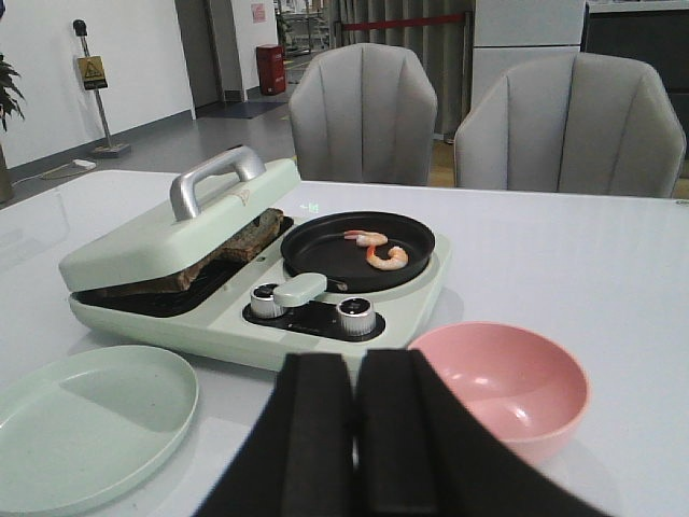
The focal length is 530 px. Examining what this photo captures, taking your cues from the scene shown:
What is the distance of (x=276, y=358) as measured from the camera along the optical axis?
0.447 m

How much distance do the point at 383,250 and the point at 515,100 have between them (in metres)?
0.849

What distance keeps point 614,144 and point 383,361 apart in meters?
1.268

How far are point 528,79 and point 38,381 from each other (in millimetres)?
1182

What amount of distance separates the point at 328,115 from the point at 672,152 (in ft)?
3.450

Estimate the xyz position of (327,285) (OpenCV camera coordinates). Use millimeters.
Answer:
(-13, 38, 501)

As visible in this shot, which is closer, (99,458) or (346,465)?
(346,465)

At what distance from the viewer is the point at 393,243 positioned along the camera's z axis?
607 mm

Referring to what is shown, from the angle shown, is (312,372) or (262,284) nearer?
(312,372)

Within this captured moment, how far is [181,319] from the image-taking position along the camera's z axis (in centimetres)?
48.0

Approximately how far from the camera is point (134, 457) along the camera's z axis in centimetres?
40.4

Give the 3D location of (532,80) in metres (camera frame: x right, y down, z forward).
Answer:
(0.452, -0.393, 1.266)

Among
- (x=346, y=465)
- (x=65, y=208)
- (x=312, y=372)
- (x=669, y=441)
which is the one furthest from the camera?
(x=65, y=208)

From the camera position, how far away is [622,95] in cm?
117.9

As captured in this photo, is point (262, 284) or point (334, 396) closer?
point (334, 396)

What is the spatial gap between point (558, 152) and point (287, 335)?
41.34 inches

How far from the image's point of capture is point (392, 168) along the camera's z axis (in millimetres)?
1845

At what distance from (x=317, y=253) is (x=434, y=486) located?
0.518m

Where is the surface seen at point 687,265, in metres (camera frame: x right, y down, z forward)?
(0.413, 0.023, 0.639)

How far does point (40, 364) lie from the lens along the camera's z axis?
1.756 feet

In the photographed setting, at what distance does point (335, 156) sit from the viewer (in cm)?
185.3

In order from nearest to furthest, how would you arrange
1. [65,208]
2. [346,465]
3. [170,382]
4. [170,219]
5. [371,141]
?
[346,465] < [170,382] < [170,219] < [65,208] < [371,141]

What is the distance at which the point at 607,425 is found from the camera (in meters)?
0.417
